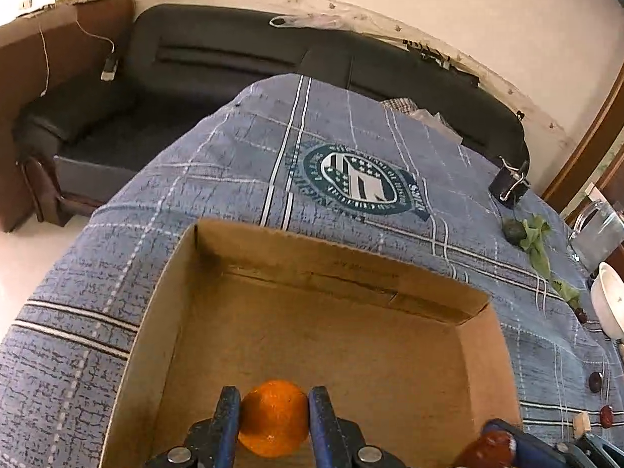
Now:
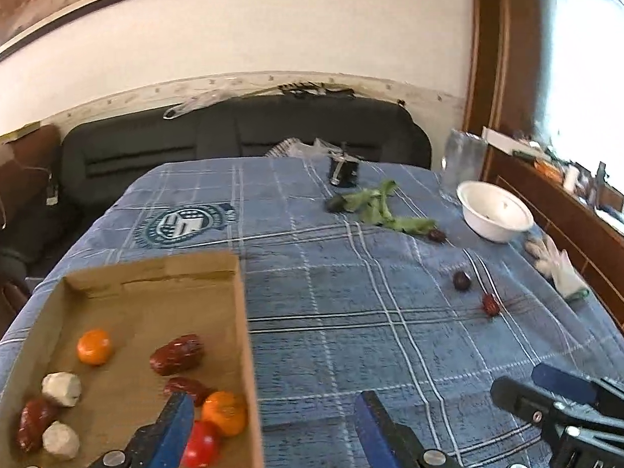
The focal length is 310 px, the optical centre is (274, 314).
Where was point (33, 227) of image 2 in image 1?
[78, 101]
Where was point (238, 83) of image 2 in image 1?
[360, 18]
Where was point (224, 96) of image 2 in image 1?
[344, 25]
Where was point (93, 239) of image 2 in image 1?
[217, 147]
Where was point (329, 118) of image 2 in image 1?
[448, 95]
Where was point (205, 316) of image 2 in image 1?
[441, 382]
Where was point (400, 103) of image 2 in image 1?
[519, 115]
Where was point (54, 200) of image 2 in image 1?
[110, 76]
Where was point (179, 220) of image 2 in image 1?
[351, 171]
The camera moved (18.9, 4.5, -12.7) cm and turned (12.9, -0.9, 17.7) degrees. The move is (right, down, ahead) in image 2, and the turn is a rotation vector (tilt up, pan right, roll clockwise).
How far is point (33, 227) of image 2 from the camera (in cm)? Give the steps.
Match in image 1: (78, 101)
Lens distortion: too large to triangulate
Depth by eye ≈ 105.3 cm
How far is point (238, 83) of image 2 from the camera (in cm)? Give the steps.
Match in image 1: (360, 18)
Lens distortion: too large to triangulate
Depth by eye ≈ 120.8 cm
